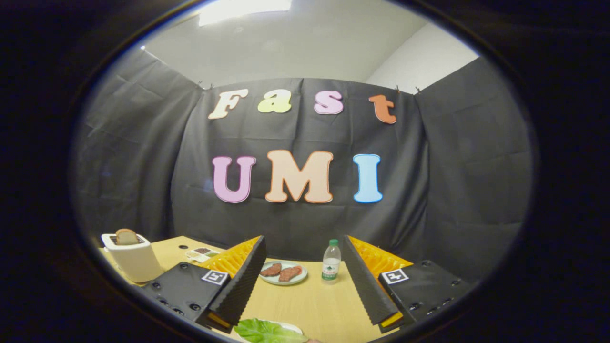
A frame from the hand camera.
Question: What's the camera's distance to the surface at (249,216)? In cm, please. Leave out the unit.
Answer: 80.5

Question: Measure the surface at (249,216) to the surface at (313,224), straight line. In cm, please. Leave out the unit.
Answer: 35.7

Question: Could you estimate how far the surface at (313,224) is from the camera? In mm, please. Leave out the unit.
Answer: 805

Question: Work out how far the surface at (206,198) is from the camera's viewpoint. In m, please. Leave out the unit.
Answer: 0.806

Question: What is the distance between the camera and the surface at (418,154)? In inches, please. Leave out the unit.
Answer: 30.6

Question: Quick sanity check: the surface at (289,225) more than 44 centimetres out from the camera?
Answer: Yes.

